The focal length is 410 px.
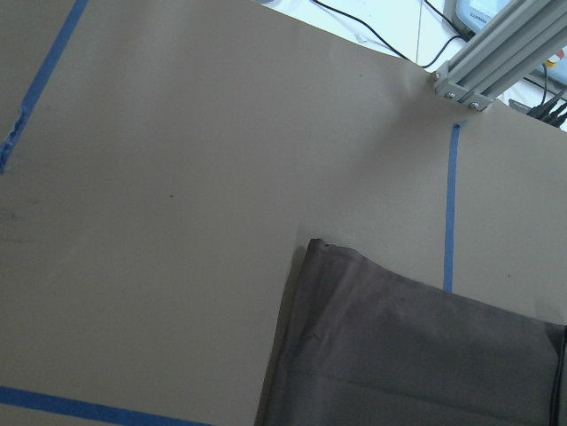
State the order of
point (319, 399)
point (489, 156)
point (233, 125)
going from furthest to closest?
point (489, 156)
point (233, 125)
point (319, 399)

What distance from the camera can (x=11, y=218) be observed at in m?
0.30

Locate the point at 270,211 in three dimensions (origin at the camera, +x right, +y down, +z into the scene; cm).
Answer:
(-1.2, -0.3, 36.6)

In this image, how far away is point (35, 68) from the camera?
34.2cm

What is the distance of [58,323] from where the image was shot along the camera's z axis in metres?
0.29

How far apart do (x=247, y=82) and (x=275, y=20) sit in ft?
0.29

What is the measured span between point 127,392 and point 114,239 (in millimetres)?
112

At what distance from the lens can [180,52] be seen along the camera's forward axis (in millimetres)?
389

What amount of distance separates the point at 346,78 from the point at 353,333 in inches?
10.31

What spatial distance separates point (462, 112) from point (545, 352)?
269mm

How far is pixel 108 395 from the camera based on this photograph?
0.936 feet

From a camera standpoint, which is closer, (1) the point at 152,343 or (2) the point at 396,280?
(1) the point at 152,343

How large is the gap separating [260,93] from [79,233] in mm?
208

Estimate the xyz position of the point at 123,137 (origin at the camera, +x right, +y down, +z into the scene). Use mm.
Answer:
(-135, -66, 346)

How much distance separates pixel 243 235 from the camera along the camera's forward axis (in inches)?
13.83

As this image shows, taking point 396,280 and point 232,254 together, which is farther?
point 396,280

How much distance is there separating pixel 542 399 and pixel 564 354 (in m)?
0.05

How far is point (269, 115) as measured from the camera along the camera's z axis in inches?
15.63

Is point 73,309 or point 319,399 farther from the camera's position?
point 319,399

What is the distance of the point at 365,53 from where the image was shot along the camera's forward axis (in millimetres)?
459

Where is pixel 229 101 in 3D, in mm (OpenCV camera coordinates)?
(-51, -107, 388)

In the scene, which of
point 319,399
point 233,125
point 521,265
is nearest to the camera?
point 319,399

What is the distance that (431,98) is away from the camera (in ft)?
1.53
